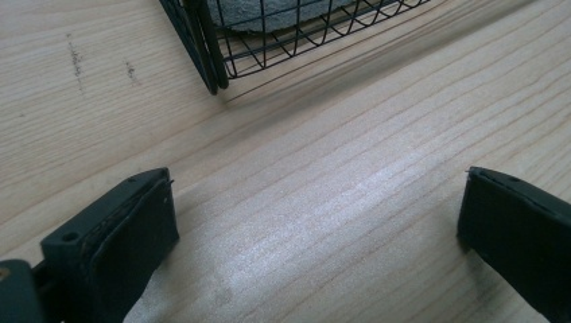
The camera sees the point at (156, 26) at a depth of 143 millimetres.
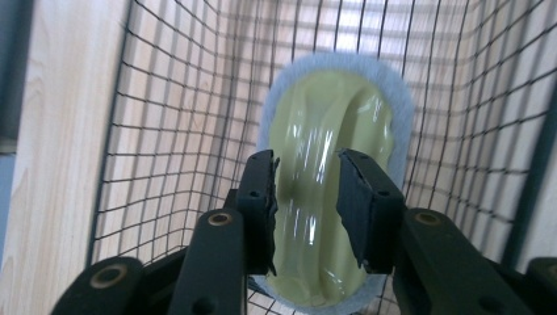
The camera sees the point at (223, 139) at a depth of 192 millimetres.
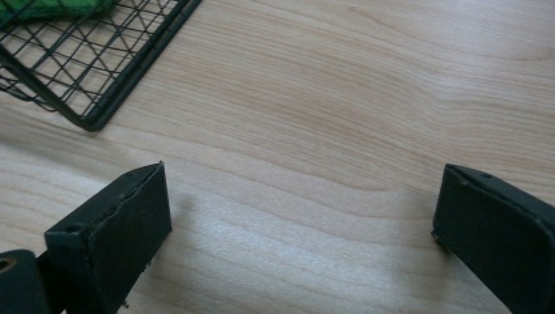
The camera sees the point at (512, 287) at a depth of 62 millimetres.
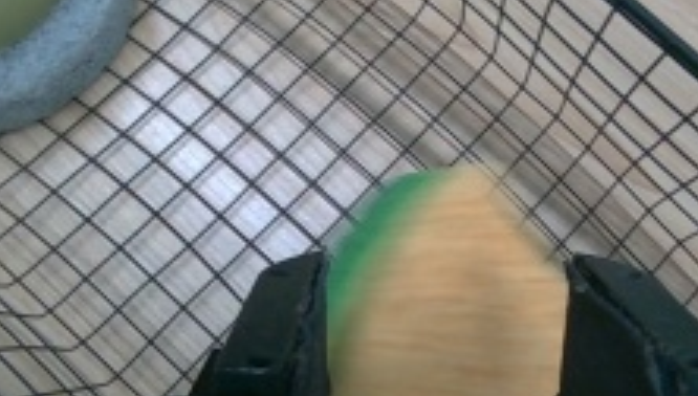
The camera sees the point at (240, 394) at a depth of 72 millimetres.
